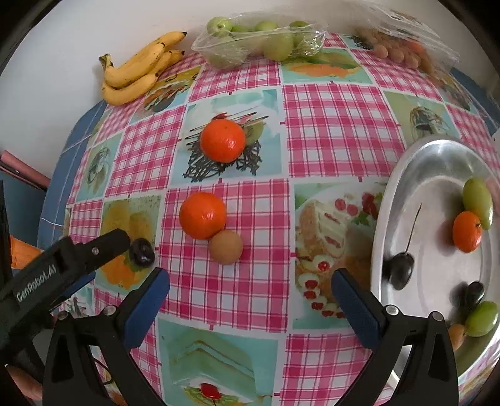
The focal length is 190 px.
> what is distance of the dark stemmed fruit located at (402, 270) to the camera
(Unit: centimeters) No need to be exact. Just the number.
9
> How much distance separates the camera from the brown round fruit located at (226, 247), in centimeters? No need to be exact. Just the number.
13
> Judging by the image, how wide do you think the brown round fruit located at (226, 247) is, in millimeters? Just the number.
26
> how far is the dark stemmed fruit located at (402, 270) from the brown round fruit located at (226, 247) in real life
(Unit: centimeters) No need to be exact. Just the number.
13
